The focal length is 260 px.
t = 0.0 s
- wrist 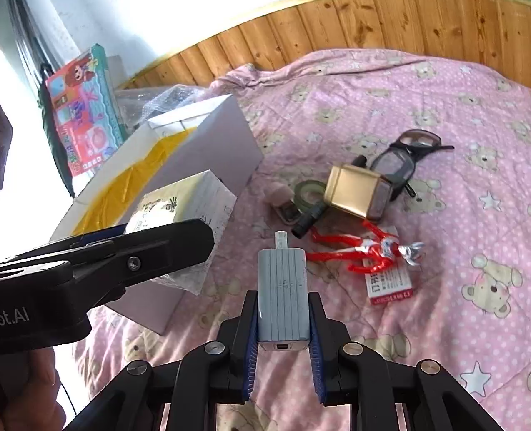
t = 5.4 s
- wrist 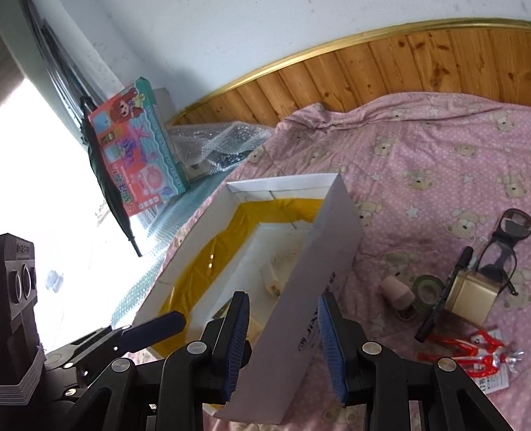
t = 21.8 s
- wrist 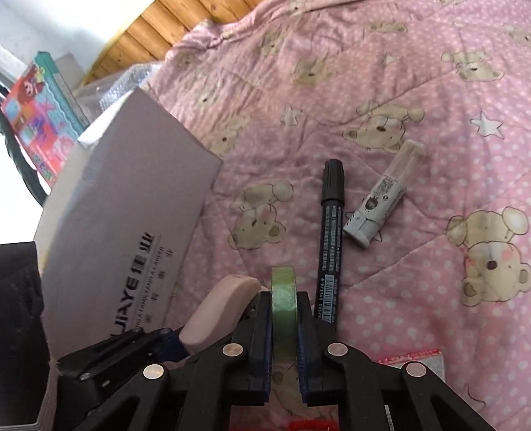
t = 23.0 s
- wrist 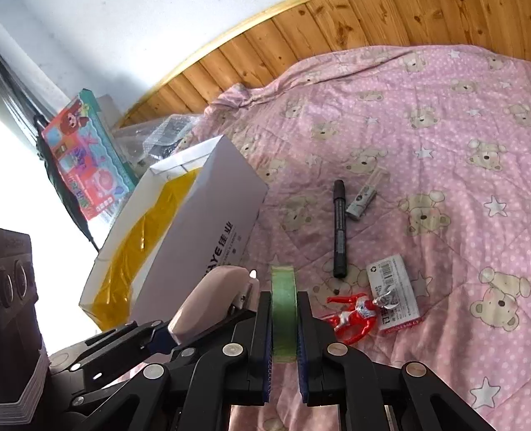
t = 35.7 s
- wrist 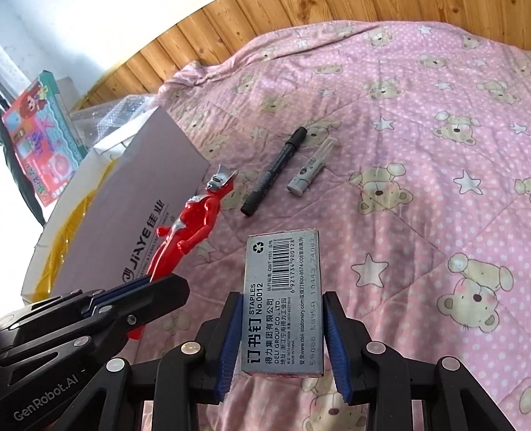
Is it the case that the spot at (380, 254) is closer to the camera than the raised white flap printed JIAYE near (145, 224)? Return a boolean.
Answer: True
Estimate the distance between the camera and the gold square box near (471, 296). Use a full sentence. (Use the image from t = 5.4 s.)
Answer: The depth of the gold square box near (471, 296) is 0.185m.
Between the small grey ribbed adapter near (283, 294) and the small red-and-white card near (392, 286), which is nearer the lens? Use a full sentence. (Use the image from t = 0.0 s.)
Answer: In the depth comparison of the small red-and-white card near (392, 286) and the small grey ribbed adapter near (283, 294), the closer one is the small grey ribbed adapter.
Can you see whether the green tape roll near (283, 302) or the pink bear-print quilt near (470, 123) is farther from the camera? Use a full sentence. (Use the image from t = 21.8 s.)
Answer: As for the green tape roll near (283, 302) and the pink bear-print quilt near (470, 123), the farther away is the pink bear-print quilt.
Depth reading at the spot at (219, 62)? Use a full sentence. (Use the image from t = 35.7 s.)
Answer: The spot at (219, 62) has a depth from the camera of 0.595m.
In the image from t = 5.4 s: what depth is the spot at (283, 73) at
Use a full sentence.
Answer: The camera sees the spot at (283, 73) at a depth of 0.639m.
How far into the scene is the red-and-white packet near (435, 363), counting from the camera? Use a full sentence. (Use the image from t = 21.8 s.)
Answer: The distance from the camera to the red-and-white packet near (435, 363) is 0.085m.
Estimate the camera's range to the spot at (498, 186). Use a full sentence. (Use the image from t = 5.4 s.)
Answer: The spot at (498, 186) appears at a camera distance of 0.282m.
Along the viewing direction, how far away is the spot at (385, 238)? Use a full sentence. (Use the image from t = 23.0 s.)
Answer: The spot at (385, 238) is at a depth of 0.255m.
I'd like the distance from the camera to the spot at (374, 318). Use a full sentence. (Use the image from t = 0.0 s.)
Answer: The image puts the spot at (374, 318) at a depth of 0.188m.
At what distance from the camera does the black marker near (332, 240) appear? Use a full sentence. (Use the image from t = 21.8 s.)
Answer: The range from the camera to the black marker near (332, 240) is 0.149m.
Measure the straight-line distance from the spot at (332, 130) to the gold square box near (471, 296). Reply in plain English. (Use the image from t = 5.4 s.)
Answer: Straight-line distance, the spot at (332, 130) to the gold square box near (471, 296): 0.545m.
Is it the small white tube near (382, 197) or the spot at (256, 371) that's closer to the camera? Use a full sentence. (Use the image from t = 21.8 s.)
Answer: Of the small white tube near (382, 197) and the spot at (256, 371), the lower depth value goes to the spot at (256, 371).
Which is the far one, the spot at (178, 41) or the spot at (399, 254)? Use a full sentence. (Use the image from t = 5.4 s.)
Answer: Of the spot at (178, 41) and the spot at (399, 254), the one with the larger depth is the spot at (178, 41).
